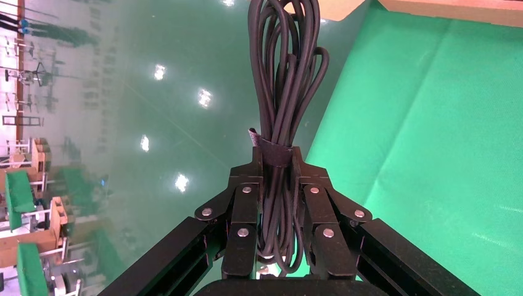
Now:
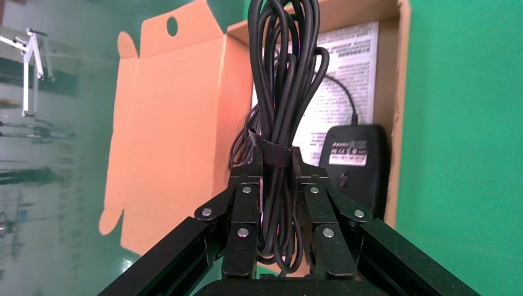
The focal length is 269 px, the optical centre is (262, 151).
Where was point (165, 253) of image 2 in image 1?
on the gripper
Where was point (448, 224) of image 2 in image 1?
out of view
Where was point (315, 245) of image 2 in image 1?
on the gripper
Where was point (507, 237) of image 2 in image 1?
out of view
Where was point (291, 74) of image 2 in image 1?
moved
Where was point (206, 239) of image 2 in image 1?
on the gripper
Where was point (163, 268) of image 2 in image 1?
on the gripper
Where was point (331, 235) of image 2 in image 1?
on the gripper
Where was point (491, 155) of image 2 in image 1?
out of view
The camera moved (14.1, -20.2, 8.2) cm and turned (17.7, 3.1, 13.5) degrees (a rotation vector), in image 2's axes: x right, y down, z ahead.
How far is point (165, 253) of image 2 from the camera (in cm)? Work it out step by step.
In image 1: it moves with the camera, so can't triangulate
Depth ~ 8.6 cm
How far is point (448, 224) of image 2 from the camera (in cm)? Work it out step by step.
In image 1: out of view, so can't triangulate
Depth ~ 19.7 cm
